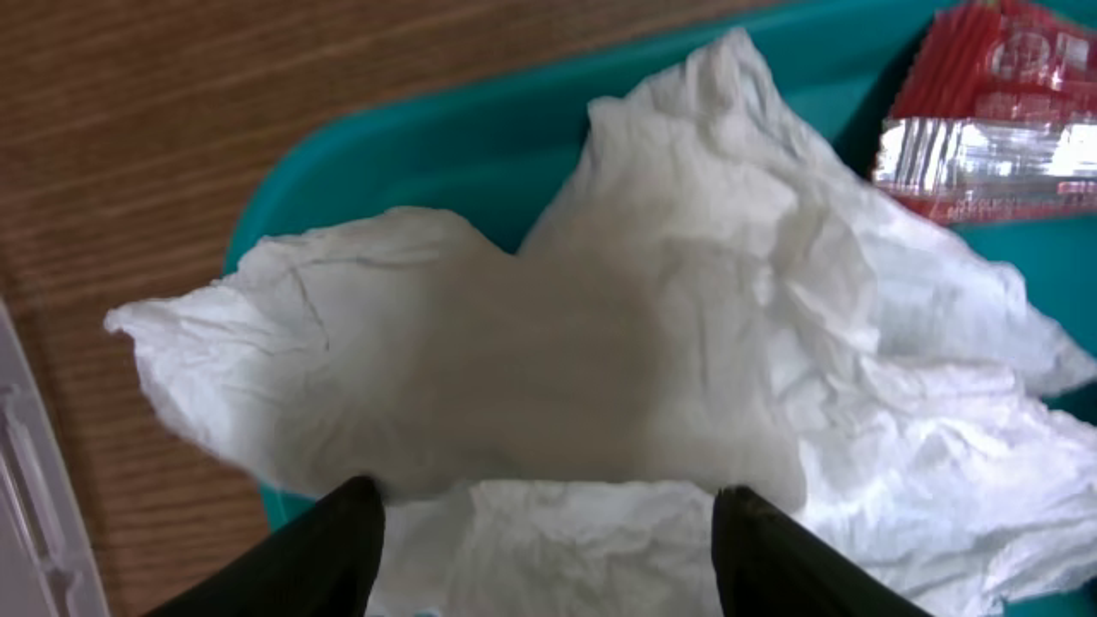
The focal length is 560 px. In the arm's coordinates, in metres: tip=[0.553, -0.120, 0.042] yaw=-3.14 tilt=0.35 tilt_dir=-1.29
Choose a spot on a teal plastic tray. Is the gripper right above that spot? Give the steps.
Teal plastic tray: at (412, 155)
Where the gripper would land: (551, 479)
Offset right in the image ≈ -0.033 m
Offset up in the image ≈ 0.063 m
Image right, in the arm's axes = (cos(yaw), sin(yaw)) = (cos(-3.14), sin(-3.14)) = (-1.000, -0.002)
Image up, in the arm's axes = (-sin(yaw), cos(yaw)) = (0.002, -1.000)
Move = offset right * image right + offset up * image up = -0.033 * (-1.000, -0.002) + 0.063 * (0.002, -1.000) = (0.033, -0.063) m
Target = tip + move = (0.553, -0.120) + (0.033, -0.063) = (0.586, -0.183) m
Length of the move = sqrt(0.033^2 + (-0.063)^2) = 0.071 m
Lined up (within 0.02 m)? 0.071 >= 0.02, so no
